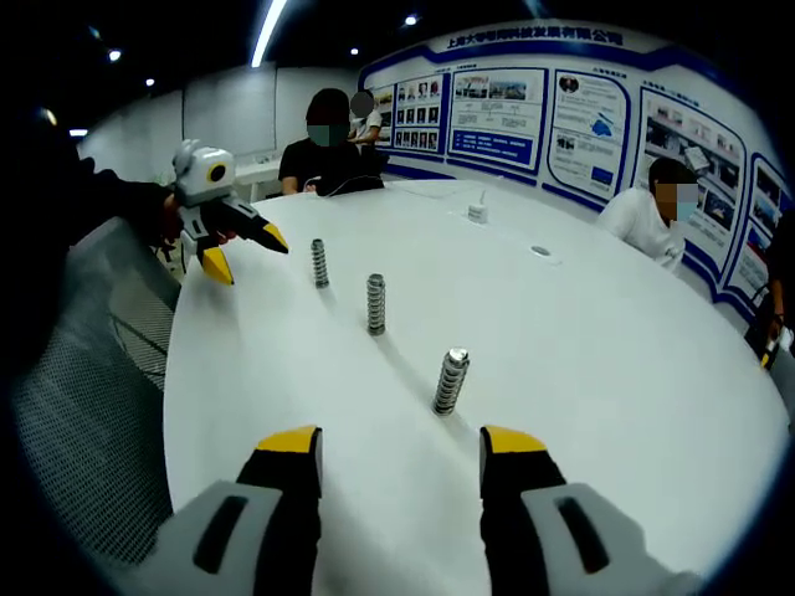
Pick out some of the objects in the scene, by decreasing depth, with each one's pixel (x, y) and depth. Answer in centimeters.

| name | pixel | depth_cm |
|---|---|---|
| blue white poster board | [419, 102] | 253.9 |
| blue white poster board | [497, 116] | 184.7 |
| metal spring | [318, 257] | 28.1 |
| metal spring | [375, 283] | 21.2 |
| metal spring | [456, 361] | 14.5 |

